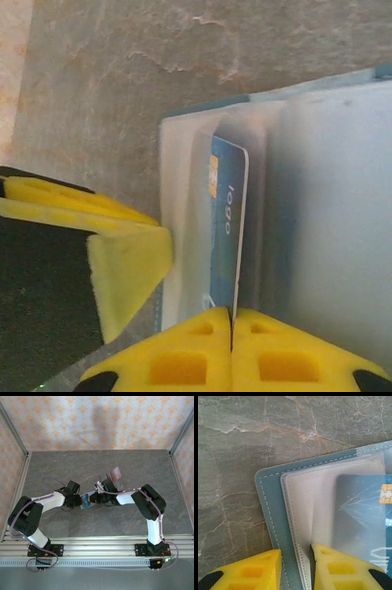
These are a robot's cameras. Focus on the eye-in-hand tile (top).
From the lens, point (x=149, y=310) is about 17.8 cm away.
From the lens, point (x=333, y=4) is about 9.9 cm away.
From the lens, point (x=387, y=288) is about 7.8 cm away.
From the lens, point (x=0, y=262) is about 10.6 cm away.
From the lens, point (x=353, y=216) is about 8.5 cm away.
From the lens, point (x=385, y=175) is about 7.8 cm away.
